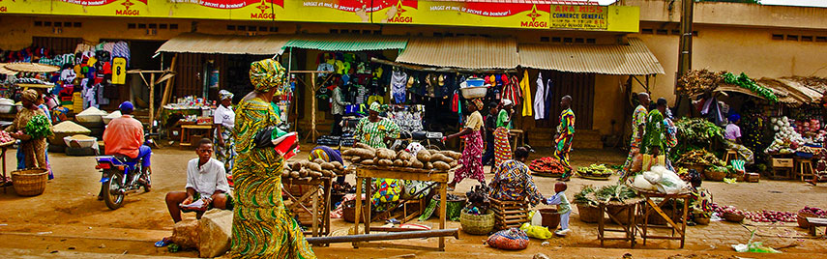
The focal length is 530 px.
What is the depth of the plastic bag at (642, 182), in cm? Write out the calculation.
Endpoints: (637, 174), (655, 190)
Physical span ≈ 26.9 cm
Span in pixels = sqrt((655 - 637)^2 + (190 - 174)^2) = 24 px
Depth = focal length * physical span / span in pixels = 530 * 26.9 / 24 = 594.0 cm
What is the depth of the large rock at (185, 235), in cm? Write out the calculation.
Endpoints: (185, 219), (185, 249)
Physical span ≈ 27.3 cm
Span in pixels = 249 - 219 = 30 px
Depth = focal length * physical span / span in pixels = 530 * 27.3 / 30 = 482.3 cm
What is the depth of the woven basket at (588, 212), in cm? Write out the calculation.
Endpoints: (578, 213), (600, 213)
Physical span ≈ 29.8 cm
Span in pixels = 600 - 578 = 22 px
Depth = focal length * physical span / span in pixels = 530 * 29.8 / 22 = 717.9 cm
